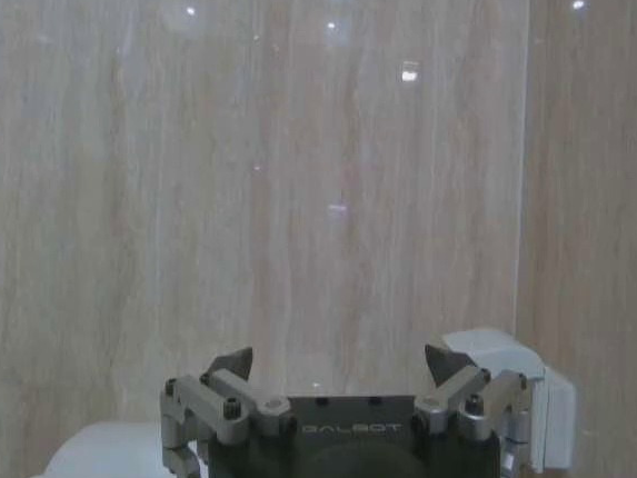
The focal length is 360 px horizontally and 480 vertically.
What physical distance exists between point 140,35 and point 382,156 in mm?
375

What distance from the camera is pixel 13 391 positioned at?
0.493 m

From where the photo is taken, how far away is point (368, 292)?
522mm

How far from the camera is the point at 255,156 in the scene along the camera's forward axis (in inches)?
20.82

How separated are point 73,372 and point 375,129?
498mm

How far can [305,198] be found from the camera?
528 millimetres

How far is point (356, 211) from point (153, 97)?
1.043ft

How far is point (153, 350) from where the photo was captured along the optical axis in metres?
0.507

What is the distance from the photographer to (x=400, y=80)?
53.9 cm

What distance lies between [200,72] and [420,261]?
1.253 ft

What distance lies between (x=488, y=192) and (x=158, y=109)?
0.492 metres

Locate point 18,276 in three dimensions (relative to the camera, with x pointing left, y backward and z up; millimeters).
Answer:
(412, -500, -39)

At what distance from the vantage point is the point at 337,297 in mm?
520

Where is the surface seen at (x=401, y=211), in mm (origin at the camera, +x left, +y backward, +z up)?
(-123, -531, 30)

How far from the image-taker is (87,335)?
0.504 metres

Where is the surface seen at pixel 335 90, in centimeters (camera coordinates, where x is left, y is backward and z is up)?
(-2.5, -53.7, 16.5)

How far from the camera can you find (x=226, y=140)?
527 mm

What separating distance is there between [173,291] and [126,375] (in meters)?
0.108
